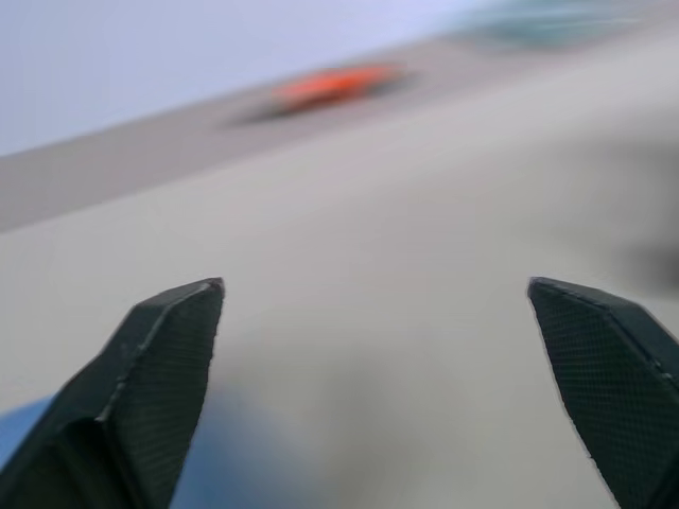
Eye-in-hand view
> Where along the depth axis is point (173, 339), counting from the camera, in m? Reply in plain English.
Approximately 0.072 meters.
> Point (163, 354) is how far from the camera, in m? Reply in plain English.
0.069 meters from the camera.
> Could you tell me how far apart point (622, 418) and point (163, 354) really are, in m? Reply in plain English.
Close to 0.077 meters.
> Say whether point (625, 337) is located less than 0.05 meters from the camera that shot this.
nope
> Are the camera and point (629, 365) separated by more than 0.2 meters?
nope
